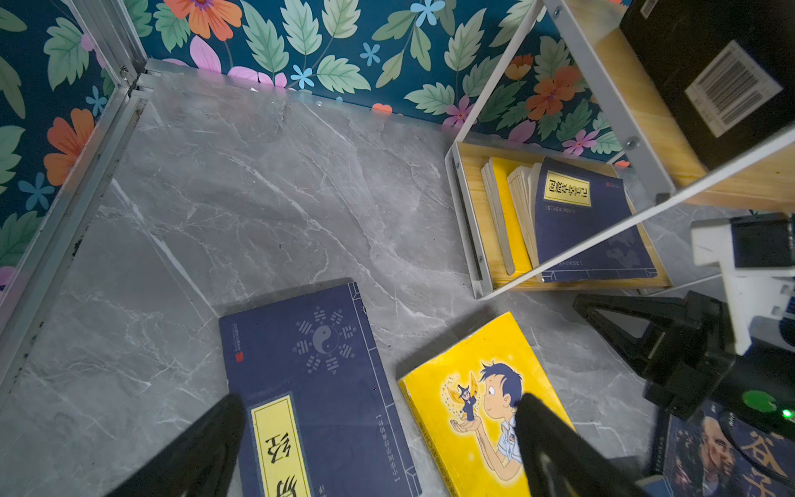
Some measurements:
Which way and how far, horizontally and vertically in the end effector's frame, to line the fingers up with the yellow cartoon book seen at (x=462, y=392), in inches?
It's 3 in to the right and 6 in down.

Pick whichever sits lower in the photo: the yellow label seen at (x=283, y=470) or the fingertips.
The yellow label seen at (x=283, y=470) is lower in the photo.

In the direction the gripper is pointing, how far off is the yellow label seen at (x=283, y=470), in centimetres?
Something like 6 cm.

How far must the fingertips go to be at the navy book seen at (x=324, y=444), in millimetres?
It measures 171 mm.

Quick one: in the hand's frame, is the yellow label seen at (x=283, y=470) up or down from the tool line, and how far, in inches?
The up/down move of the end effector in its own frame that lines it up with the yellow label seen at (x=283, y=470) is 6 in down.

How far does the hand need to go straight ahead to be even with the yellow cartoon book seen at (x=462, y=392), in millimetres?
Something like 124 mm.

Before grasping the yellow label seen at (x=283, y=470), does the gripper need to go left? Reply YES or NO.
YES

